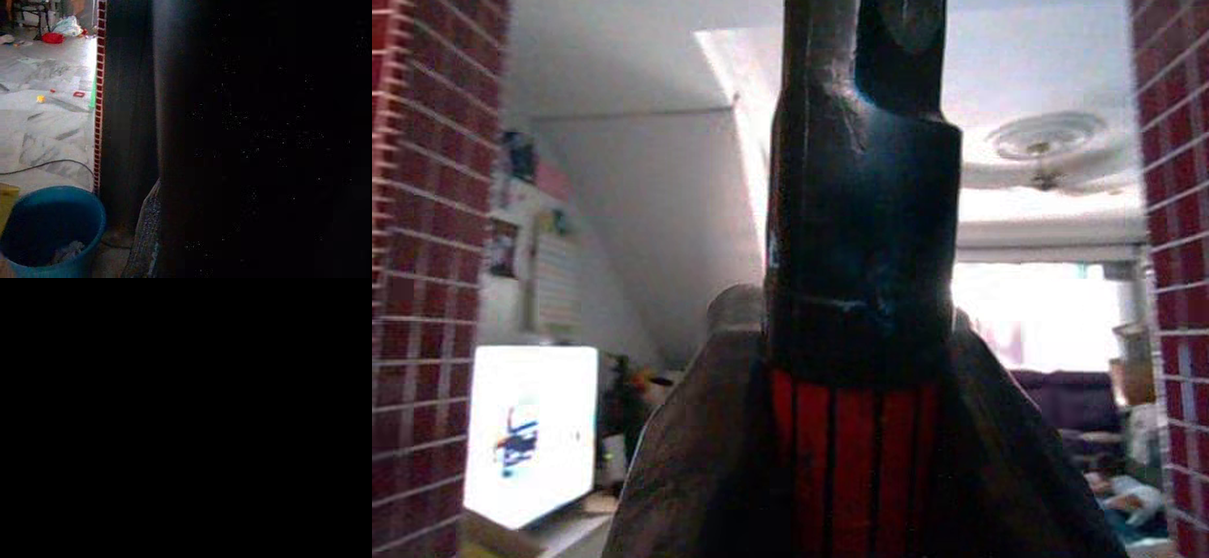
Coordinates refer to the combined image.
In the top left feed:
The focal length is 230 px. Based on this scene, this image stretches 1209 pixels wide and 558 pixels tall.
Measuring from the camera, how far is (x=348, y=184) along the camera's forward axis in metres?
0.06

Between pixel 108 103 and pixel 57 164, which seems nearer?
pixel 108 103

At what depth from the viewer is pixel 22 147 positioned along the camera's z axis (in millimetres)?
1199

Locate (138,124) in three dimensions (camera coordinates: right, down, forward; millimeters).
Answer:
(-124, -38, 641)

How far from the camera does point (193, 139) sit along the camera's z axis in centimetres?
7.4

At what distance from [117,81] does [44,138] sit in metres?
0.93

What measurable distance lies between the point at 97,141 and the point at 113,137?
2.16 inches

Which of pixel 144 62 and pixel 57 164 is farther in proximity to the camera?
pixel 57 164

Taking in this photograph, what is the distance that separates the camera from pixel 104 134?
67.5 cm

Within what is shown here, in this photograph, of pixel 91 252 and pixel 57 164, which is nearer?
pixel 91 252

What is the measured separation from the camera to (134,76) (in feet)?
1.88

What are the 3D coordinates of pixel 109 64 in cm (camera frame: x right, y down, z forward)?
(-17.7, -17.3, 55.9)

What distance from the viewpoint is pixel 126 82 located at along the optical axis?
587 millimetres

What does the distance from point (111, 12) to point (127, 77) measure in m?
0.14

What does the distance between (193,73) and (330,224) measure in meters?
0.06

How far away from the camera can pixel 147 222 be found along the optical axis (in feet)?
0.25

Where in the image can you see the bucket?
[49, 229]

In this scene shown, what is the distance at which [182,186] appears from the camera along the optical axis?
0.07 m
